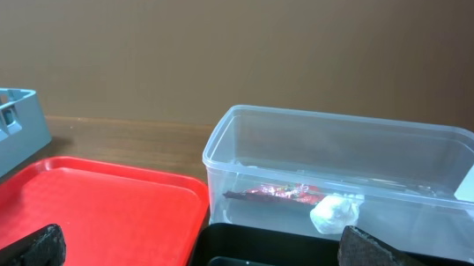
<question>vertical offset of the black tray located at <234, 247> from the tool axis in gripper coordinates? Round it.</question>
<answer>Down 0.17 m.</answer>
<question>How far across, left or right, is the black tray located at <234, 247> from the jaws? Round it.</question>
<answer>Right 0.03 m.</answer>
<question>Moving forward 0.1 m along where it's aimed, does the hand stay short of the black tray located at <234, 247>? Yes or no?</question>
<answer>Yes.</answer>
